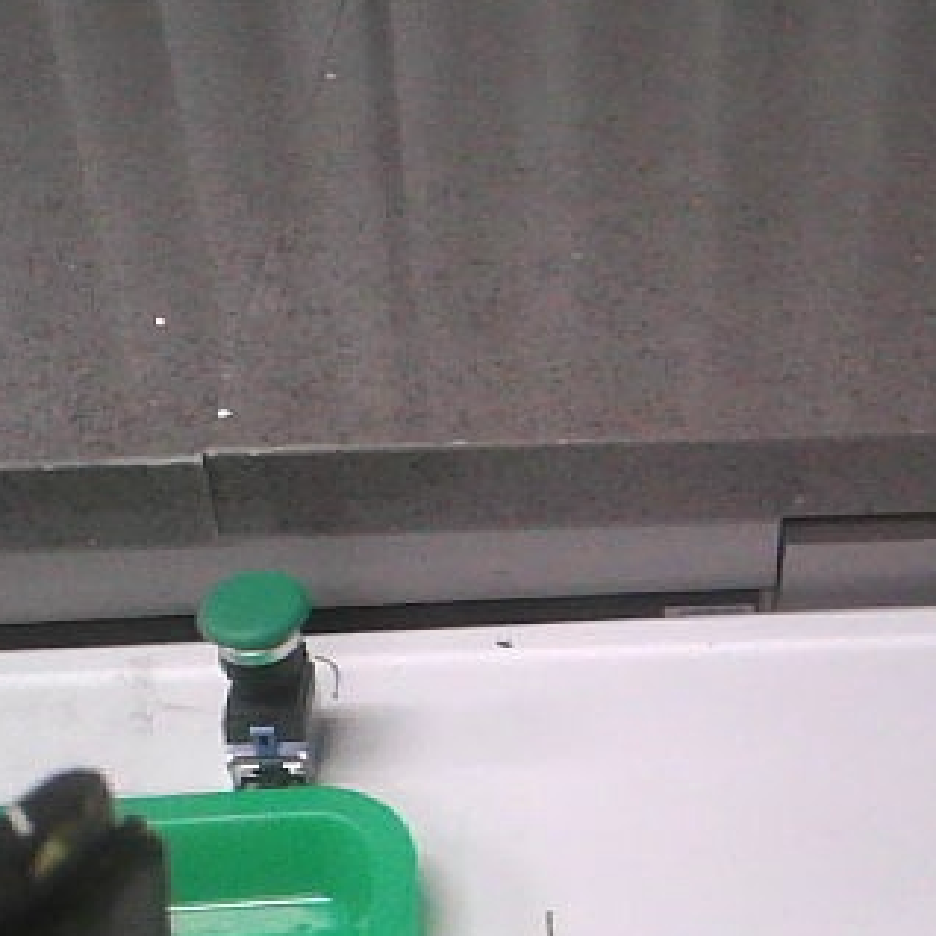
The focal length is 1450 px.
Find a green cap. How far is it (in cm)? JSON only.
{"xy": [257, 610], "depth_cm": 50.7}
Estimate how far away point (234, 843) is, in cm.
48.3
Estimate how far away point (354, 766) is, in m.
0.545
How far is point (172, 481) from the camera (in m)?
0.555
